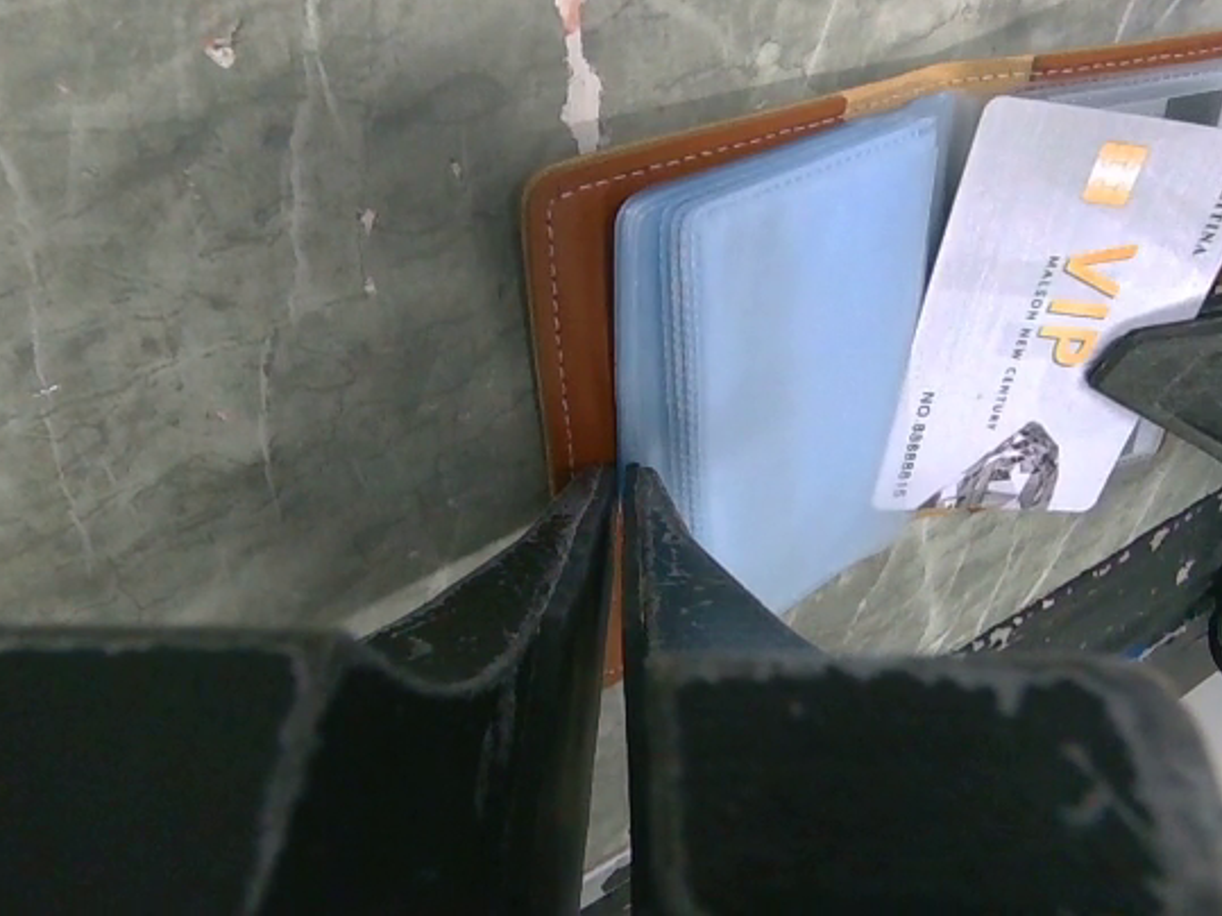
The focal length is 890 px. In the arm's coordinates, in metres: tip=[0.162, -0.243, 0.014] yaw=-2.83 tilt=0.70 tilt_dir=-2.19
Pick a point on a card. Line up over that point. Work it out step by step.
Card: at (1093, 225)
Where the gripper would land: (627, 463)
Error right in the image: about 0.083 m
Error up in the image: about 0.035 m
Image right, in the arm's axes = (cos(yaw), sin(yaw)) = (cos(-2.83), sin(-2.83)) = (-0.952, -0.307)
Image up, in the arm's axes = (-sin(yaw), cos(yaw)) = (0.307, -0.952)
Move = error right * image right + error up * image up = 0.083 * (-0.952, -0.307) + 0.035 * (0.307, -0.952) = (-0.068, -0.059) m
New position = tip + move = (0.162, -0.243) + (-0.068, -0.059) = (0.094, -0.302) m
Distance to move = sqrt((-0.068)^2 + (-0.059)^2) = 0.090 m
Lined up before the move (within 0.02 m)? 0.090 >= 0.02, so no
